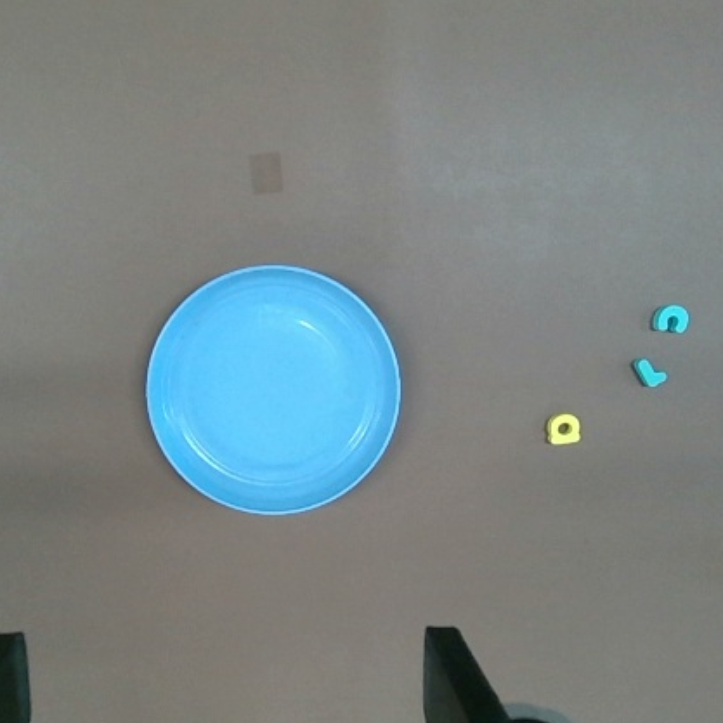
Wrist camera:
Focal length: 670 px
Counting only the direction the gripper points, the blue plate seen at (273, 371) is ahead of the jaw tips by 38.3 cm.
I need to move sideways to line up with the blue plate, and the move is 1.0 cm to the right.
In the tool frame, the up-or-down offset from the tool line to the blue plate is 4.5 cm up.
